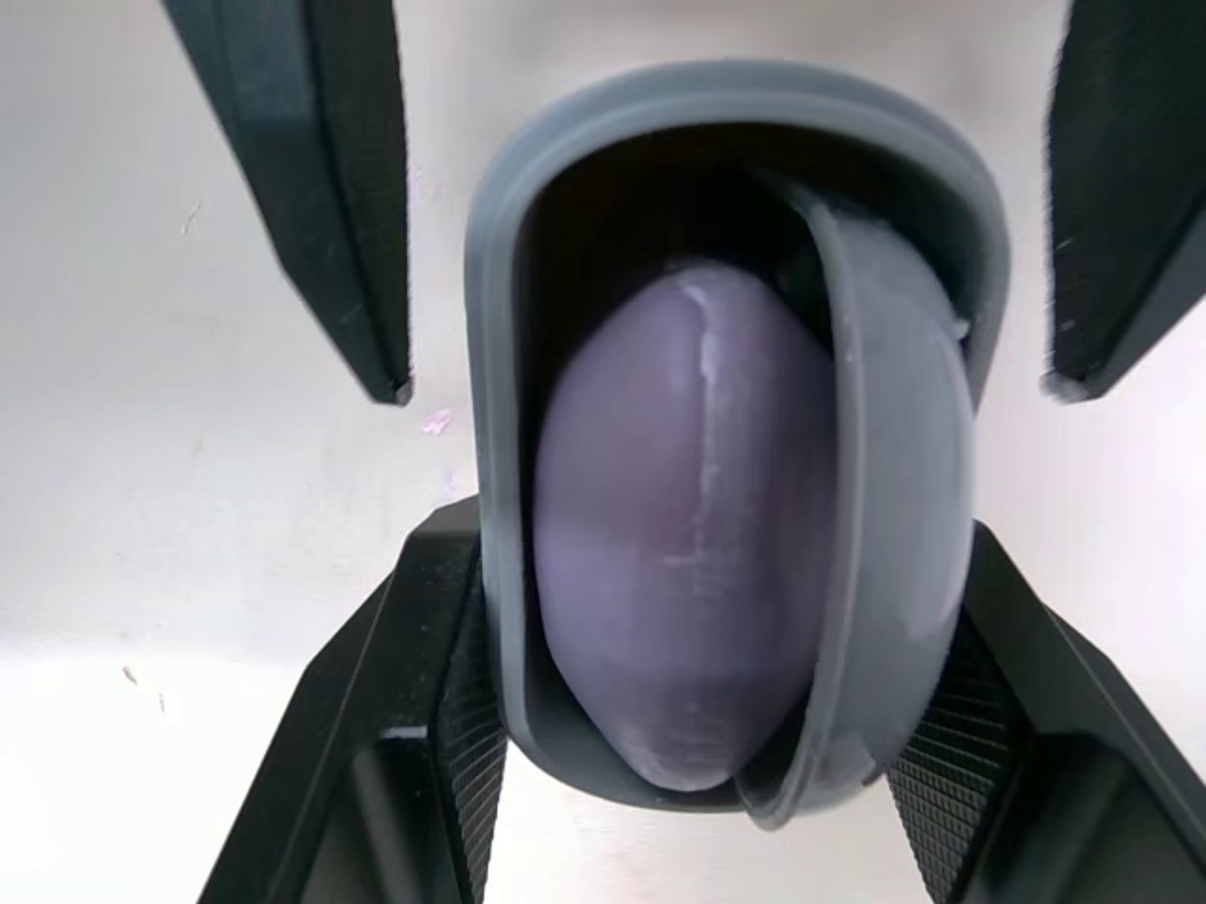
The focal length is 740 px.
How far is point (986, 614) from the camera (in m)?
0.063
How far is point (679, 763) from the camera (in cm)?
6.3
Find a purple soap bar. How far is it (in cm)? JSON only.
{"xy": [660, 545], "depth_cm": 5.4}
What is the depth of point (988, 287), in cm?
6.1
